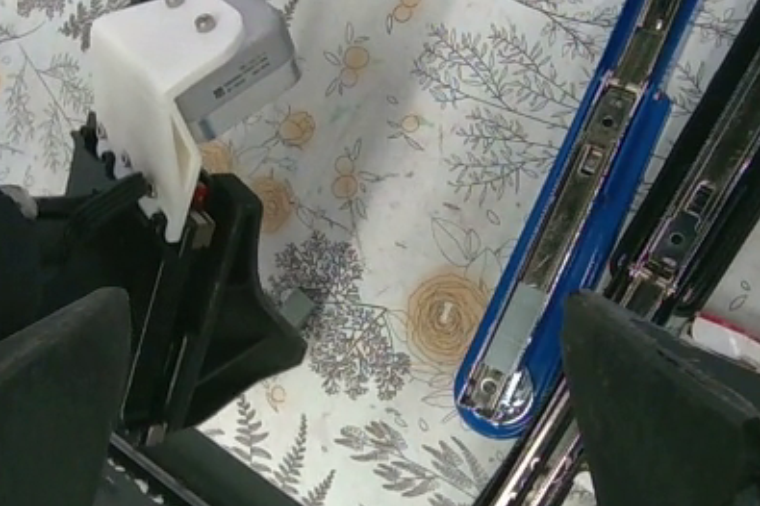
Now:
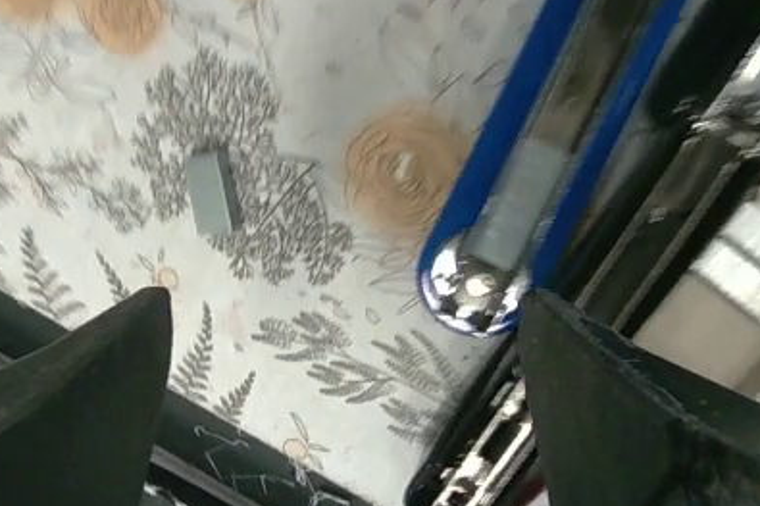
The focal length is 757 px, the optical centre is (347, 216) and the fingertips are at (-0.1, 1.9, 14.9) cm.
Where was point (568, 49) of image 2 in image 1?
[543, 223]
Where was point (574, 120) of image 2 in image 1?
[550, 270]
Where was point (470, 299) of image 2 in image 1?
[481, 395]
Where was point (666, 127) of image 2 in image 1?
[615, 276]
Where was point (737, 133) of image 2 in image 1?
[659, 278]
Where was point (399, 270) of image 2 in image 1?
[442, 389]
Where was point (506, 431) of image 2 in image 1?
out of view
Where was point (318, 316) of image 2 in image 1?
[384, 424]
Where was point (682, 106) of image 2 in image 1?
[622, 261]
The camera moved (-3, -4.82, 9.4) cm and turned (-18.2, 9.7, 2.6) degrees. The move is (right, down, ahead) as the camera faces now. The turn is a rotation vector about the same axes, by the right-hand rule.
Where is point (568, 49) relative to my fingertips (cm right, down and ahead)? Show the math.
Match in image 1: (543, 223)
Lens distortion: small
Without the rotation = (543, 223) rotated by (18.2, -9.7, -2.6) degrees = (411, -29)
Parallax in x = 411 − 568 = -157 px
Pixels from centre = 411 − 347 = 64 px
Depth = (focal length × move right − pixels from centre × move ahead) / parallax = (757 × (-3) − 64 × 9.4) / (-157) = (-2271 − 601.6) / (-157) = -2872.6 / (-157) = 18.3 cm
Right of the camera = (x − centre x) × depth / focal length = (568 − 347) × 18.3 / 757 = 5.3 cm
Down from the camera = (y − centre y) × depth / focal length = (49 − 216) × 18.3 / 757 = -4.0 cm
From the fingertips = (right, down, depth) − fingertips = (5.3, -4.0, 18.3) − (-0.1, 1.9, 14.9) = (5.4, -5.9, 3.4) cm
Between the fingers? no
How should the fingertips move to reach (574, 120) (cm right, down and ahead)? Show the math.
Match in image 1: (550, 270)
Lens distortion: small
Without the rotation = (550, 270) rotated by (18.2, -9.7, -2.6) degrees = (417, 21)
Parallax in x = 417 − 574 = -157 px
Pixels from centre = 417 − 347 = 70 px
Depth = (focal length × move right − pixels from centre × move ahead) / parallax = (757 × (-3) − 70 × 9.4) / (-157) = (-2271 − 658) / (-157) = -2929 / (-157) = 18.7 cm
Right of the camera = (x − centre x) × depth / focal length = (574 − 347) × 18.7 / 757 = 5.6 cm
Down from the camera = (y − centre y) × depth / focal length = (120 − 216) × 18.7 / 757 = -2.4 cm
From the fingertips = (right, down, depth) − fingertips = (5.6, -2.4, 18.7) − (-0.1, 1.9, 14.9) = (5.7, -4.3, 3.8) cm
Between the fingers? no
